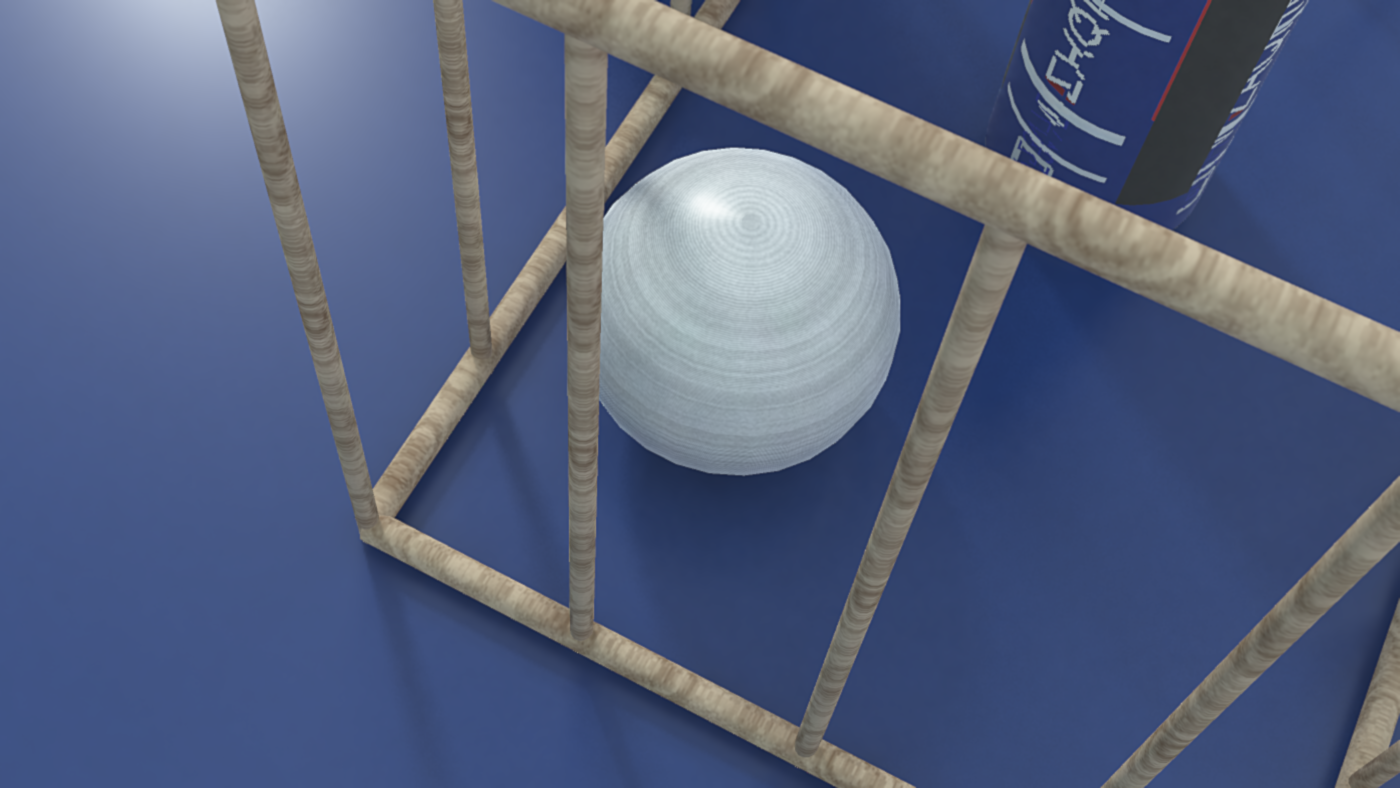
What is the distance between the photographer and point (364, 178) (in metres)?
0.410

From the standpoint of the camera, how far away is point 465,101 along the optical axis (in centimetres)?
30.2

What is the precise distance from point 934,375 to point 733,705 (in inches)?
6.01

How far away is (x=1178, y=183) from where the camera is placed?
0.389 meters

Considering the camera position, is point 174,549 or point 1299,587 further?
point 174,549

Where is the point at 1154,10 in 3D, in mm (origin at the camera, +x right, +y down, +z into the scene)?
(88, -74, 339)

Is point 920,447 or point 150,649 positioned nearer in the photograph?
point 920,447

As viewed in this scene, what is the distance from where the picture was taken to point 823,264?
33.2cm

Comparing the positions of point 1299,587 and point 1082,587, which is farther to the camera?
point 1082,587

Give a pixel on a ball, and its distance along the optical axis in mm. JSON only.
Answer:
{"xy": [743, 311], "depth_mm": 327}

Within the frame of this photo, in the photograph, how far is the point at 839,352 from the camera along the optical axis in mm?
334

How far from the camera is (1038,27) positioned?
373 mm

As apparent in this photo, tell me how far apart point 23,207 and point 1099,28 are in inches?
9.50

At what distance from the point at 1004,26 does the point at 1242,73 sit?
3.85 inches

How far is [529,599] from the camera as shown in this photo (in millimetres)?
355

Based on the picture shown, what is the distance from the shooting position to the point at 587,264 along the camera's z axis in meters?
0.228

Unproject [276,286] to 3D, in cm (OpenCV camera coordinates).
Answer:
(-9.5, -2.4, 39.5)

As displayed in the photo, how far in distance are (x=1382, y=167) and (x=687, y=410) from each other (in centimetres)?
20.3
